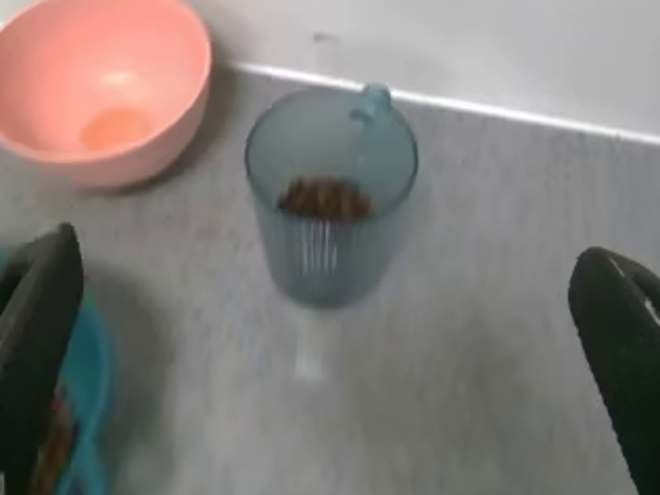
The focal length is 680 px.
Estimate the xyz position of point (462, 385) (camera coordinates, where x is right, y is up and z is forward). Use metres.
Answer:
(0.075, -0.079, 0.391)

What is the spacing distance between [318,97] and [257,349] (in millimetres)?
148

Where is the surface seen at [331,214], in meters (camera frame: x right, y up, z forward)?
(0.000, 0.019, 0.390)

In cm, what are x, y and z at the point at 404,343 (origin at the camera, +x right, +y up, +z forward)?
(4.3, -5.7, 40.2)

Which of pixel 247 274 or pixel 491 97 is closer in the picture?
pixel 247 274

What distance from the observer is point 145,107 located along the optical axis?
0.476 m

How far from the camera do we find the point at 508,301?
0.419 m

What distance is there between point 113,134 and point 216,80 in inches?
3.48

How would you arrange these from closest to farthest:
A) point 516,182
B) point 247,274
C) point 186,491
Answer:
1. point 186,491
2. point 247,274
3. point 516,182

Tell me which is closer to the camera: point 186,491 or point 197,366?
point 186,491

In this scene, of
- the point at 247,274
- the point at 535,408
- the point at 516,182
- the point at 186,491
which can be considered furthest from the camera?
the point at 516,182

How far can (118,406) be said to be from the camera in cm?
37.4

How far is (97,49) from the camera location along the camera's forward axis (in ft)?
1.529

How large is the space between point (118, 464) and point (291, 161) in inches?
7.57

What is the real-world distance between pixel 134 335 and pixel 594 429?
0.267m

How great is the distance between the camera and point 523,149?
1.579ft

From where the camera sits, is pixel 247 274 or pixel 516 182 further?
pixel 516 182

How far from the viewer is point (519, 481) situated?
0.365 metres

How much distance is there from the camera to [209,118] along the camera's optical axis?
48.8 cm

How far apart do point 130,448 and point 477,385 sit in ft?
0.652

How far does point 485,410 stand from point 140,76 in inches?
12.51

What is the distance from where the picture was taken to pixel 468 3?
437 millimetres

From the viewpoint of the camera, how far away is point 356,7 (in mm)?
455
